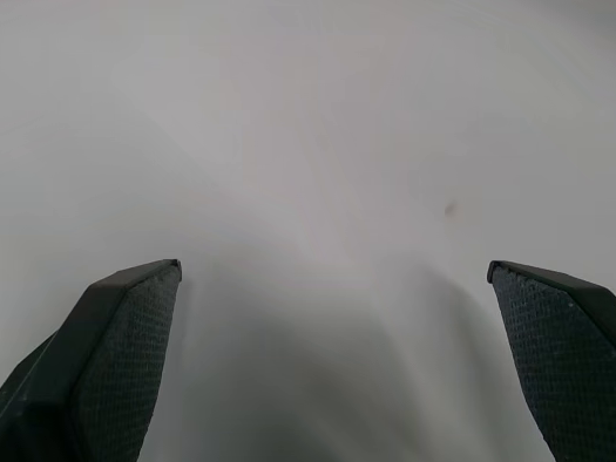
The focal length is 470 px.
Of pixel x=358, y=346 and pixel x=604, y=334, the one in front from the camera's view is pixel x=604, y=334.
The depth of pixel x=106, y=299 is 70 mm.
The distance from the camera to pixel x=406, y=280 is 126 mm.
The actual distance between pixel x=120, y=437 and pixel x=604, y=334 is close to 72 mm.
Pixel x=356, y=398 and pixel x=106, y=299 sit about 62 mm from each other.
